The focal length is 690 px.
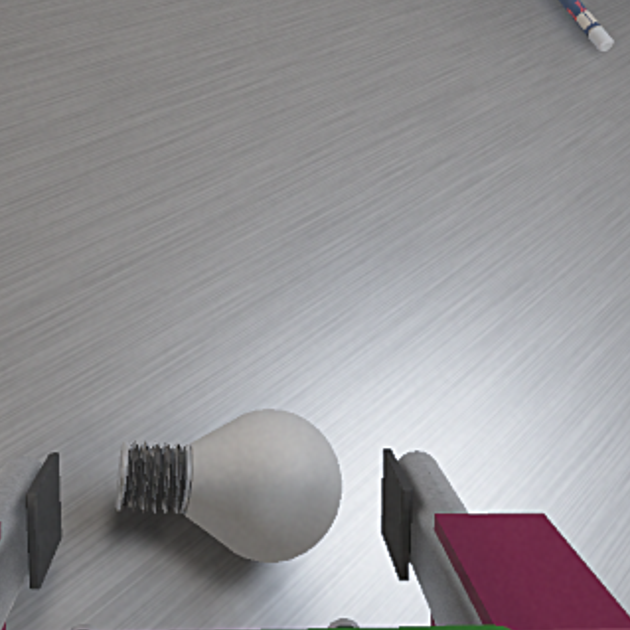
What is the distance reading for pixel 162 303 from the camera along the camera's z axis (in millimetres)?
223

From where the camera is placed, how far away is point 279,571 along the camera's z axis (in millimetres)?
194

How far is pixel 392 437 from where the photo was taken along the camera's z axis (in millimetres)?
226

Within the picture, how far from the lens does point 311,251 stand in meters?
0.254

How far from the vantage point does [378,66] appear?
0.328m

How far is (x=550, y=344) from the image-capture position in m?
0.267

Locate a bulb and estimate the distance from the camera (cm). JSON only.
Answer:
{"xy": [243, 484], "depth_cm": 16.8}

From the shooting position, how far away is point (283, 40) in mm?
317

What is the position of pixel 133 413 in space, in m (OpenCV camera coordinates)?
(-0.053, 0.029, 0.202)

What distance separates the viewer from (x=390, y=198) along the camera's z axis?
28.2cm
